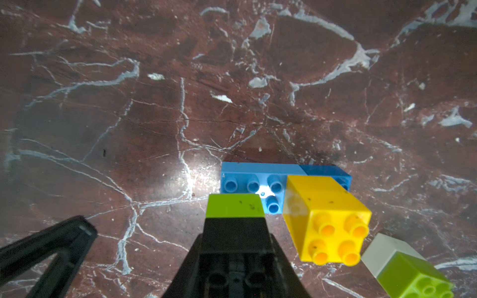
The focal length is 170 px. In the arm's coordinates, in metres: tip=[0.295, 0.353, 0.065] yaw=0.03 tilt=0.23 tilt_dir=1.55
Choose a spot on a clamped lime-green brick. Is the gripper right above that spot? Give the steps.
Clamped lime-green brick: pixel (226, 205)
Spot straight below the gripper: (236, 242)
Gap right in the image ~ -0.006 m
Gap up in the image ~ 0.019 m
Image right, in the arm's axes = (cos(yaw), sin(yaw)) = (cos(0.03), sin(0.03)) = (1.000, 0.030)
Image up, in the arm's axes = (-sin(yaw), cos(yaw)) = (-0.030, 1.000)
Move = gap right * image right + gap up * image up = -0.006 * (1.000, 0.030) + 0.019 * (-0.030, 1.000) = (-0.007, 0.019) m
Target = tip + move = (0.295, 0.353) + (-0.007, 0.019) = (0.288, 0.372) m
Distance to move = sqrt((-0.007)**2 + 0.019**2) = 0.02025 m
Lined up (within 0.02 m)? 0.02025 >= 0.02, so no
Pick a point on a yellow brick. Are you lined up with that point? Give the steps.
Yellow brick: pixel (327, 217)
Spot straight below the gripper: (236, 242)
Gap right in the image ~ 0.046 m
Gap up in the image ~ 0.020 m
Image right, in the arm's axes = (cos(yaw), sin(yaw)) = (cos(0.03), sin(0.03)) = (1.000, 0.030)
Image up, in the arm's axes = (-sin(yaw), cos(yaw)) = (-0.030, 1.000)
Move = gap right * image right + gap up * image up = 0.046 * (1.000, 0.030) + 0.020 * (-0.030, 1.000) = (0.045, 0.021) m
Target = tip + move = (0.295, 0.353) + (0.045, 0.021) = (0.340, 0.374) m
Distance to move = sqrt(0.045**2 + 0.021**2) = 0.050 m
Lined up (within 0.02 m)? 0.050 >= 0.02, so no
